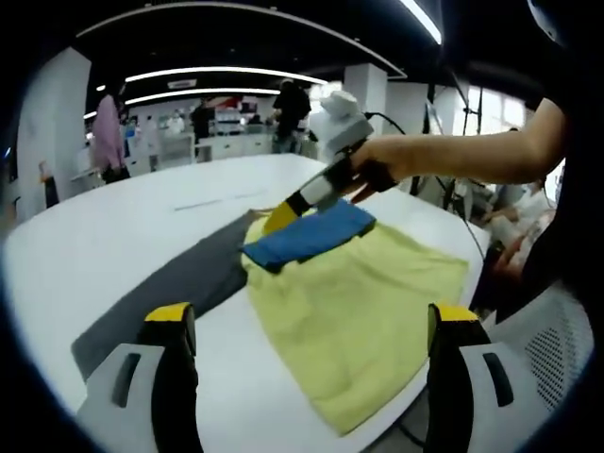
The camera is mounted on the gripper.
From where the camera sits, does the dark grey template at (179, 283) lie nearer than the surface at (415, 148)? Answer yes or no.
No

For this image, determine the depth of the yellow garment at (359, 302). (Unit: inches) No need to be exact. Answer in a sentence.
The camera sees the yellow garment at (359, 302) at a depth of 10 inches.

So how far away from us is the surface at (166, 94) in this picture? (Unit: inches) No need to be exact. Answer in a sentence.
The image puts the surface at (166, 94) at a depth of 156 inches.

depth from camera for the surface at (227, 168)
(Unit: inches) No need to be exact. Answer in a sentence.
Looking through the camera, the surface at (227, 168) is about 32 inches away.

